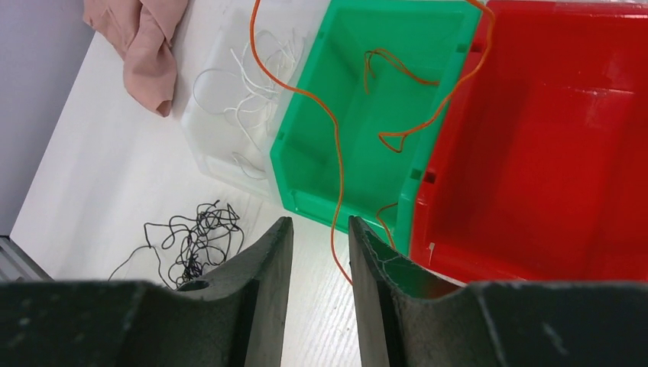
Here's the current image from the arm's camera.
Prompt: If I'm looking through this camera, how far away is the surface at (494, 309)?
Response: 3.2 centimetres.

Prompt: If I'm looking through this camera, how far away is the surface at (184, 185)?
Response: 41.7 centimetres.

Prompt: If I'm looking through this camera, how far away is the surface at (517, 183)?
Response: 25.1 centimetres.

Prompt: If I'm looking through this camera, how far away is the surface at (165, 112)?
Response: 44.4 centimetres.

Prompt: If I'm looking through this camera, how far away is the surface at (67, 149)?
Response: 56.5 centimetres.

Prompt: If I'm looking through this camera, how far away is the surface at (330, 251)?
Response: 30.9 centimetres.

